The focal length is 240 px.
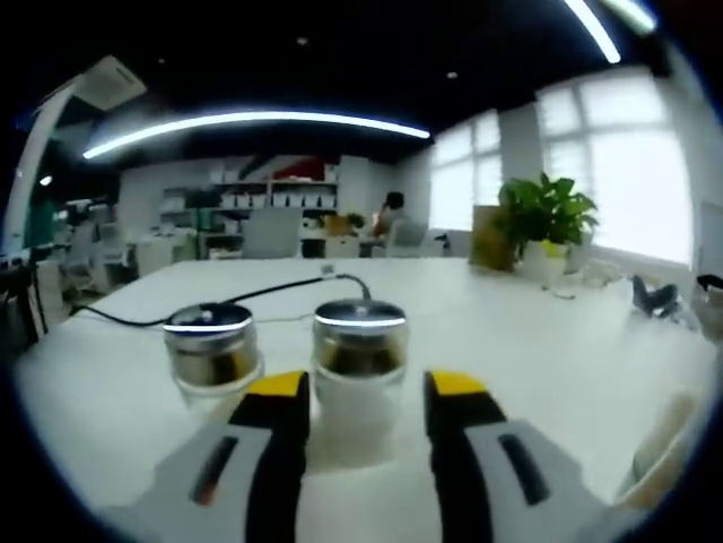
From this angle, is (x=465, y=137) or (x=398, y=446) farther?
(x=465, y=137)

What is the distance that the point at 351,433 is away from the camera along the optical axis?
0.100m

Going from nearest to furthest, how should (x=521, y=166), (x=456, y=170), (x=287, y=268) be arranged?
(x=287, y=268) → (x=521, y=166) → (x=456, y=170)

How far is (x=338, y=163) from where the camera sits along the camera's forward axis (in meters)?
4.862

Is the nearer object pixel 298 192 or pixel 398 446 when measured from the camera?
pixel 398 446

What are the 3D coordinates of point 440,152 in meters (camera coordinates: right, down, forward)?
(1.308, -2.104, 3.756)

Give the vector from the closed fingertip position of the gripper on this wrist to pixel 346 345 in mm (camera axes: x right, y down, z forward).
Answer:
(-6, -20, -34)

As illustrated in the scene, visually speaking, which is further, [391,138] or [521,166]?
[391,138]

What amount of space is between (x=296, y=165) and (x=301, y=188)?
55.3 centimetres

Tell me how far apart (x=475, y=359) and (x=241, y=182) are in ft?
16.900

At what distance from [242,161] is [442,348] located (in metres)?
5.431

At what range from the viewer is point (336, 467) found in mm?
96

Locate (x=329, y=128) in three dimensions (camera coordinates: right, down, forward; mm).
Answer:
(-789, -2873, 4184)

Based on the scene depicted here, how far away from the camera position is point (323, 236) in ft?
9.524

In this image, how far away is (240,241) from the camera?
448.0 centimetres

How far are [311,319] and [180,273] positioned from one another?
0.524 metres

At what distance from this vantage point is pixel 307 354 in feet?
0.734

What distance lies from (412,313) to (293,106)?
3803 millimetres

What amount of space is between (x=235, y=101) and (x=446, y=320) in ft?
12.772

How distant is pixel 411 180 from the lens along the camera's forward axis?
188.46 inches

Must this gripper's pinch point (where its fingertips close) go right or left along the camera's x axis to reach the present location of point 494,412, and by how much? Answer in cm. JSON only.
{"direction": "right", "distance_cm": 5.1}

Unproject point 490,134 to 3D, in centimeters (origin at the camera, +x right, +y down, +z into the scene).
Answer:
(170.2, -185.8, 254.5)

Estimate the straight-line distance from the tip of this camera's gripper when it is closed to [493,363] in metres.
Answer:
0.164

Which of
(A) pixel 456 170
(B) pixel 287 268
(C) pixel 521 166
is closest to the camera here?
(B) pixel 287 268

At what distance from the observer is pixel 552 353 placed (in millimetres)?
206

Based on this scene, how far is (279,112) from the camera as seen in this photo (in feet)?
8.766

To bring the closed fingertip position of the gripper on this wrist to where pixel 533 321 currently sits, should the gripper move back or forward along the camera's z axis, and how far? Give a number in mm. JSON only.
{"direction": "forward", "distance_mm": 183}
